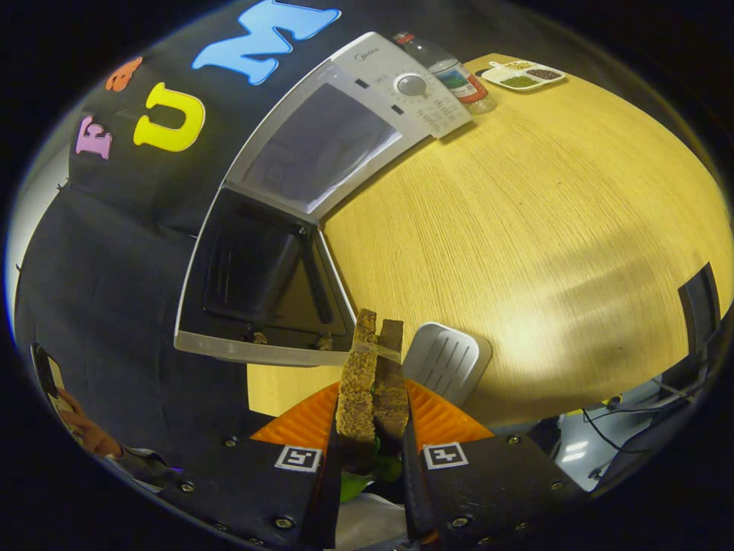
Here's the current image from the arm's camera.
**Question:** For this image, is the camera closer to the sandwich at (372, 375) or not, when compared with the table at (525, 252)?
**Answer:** Yes.

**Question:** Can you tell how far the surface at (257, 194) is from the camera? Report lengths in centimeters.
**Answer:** About 38.6 cm.

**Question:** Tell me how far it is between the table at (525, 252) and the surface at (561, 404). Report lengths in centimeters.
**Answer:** About 18.2 cm.

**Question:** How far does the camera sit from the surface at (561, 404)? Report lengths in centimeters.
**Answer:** About 14.8 cm.

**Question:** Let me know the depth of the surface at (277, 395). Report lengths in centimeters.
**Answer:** About 47.8 cm.

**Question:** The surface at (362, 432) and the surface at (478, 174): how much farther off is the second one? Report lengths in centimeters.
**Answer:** About 20.7 cm.

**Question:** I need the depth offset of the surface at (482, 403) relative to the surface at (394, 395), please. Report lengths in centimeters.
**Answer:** About 10.8 cm.

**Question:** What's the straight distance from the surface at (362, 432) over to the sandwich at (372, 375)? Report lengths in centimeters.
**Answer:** About 3.4 cm.

